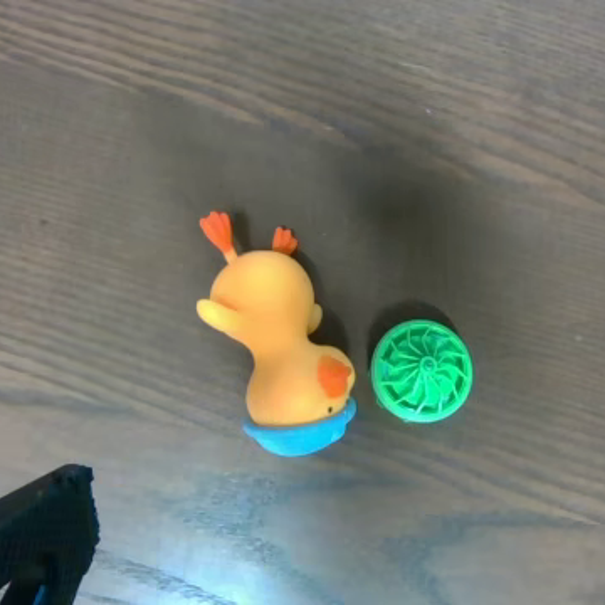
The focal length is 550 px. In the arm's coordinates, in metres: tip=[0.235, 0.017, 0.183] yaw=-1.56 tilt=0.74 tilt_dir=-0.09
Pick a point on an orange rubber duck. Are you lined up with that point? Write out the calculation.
Orange rubber duck: pixel (261, 308)
Spot straight below the gripper: (308, 473)
Offset right in the picture ~ -0.026 m
Offset up in the picture ~ 0.075 m
Picture right, in the arm's axes = (cos(yaw), sin(yaw)) = (cos(-1.56), sin(-1.56)) = (0.011, -1.000)
Picture up, in the arm's axes = (-sin(yaw), cos(yaw)) = (1.000, 0.011)
Move = offset right * picture right + offset up * picture up = -0.026 * (0.011, -1.000) + 0.075 * (1.000, 0.011) = (0.075, 0.027) m
Goal = tip + move = (0.235, 0.017) + (0.075, 0.027) = (0.310, 0.044) m
Length of the move = sqrt(0.075**2 + 0.027**2) = 0.080 m
Lined up (within 0.02 m)? 0.080 >= 0.02, so no
